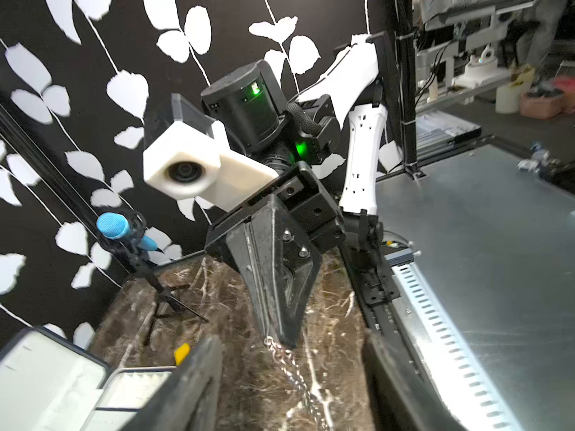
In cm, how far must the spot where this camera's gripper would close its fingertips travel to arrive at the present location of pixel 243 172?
11.0

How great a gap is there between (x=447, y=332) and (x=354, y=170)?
303mm

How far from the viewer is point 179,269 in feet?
2.593

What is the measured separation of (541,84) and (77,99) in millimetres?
3521

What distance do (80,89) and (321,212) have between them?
761 mm

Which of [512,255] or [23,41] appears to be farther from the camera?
[23,41]

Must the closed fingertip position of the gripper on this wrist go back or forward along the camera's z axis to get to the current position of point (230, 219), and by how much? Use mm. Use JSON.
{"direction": "forward", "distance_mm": 84}

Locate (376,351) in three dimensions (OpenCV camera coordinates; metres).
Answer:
(0.031, 0.045, 0.086)

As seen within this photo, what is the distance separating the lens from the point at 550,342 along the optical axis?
350 mm

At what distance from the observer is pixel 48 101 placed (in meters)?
0.622

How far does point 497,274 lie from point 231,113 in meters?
0.535

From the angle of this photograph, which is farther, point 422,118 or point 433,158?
point 422,118

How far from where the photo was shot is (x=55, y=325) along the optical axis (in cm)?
62.2

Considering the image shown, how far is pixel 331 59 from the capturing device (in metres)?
0.618

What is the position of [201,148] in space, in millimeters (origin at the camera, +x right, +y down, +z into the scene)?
(-45, -33, 126)

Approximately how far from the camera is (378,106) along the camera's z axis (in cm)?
42.5

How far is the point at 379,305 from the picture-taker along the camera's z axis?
478 millimetres

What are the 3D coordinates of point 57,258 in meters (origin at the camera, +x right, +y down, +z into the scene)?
(-0.628, 0.110, 0.672)

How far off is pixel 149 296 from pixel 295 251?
734 millimetres

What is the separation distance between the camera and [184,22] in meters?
0.558

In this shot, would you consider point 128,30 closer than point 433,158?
Yes

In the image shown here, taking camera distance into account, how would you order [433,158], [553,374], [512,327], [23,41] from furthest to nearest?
[433,158] → [23,41] → [512,327] → [553,374]

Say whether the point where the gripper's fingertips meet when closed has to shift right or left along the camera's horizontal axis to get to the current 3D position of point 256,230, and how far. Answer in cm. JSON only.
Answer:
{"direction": "left", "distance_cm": 2.1}

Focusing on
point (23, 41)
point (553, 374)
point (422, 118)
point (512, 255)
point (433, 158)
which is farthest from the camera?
point (422, 118)

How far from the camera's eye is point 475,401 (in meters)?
0.333

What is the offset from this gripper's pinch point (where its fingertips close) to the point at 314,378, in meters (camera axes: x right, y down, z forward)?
(0.045, 0.214, 0.323)

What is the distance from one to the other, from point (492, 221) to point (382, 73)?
0.406 m
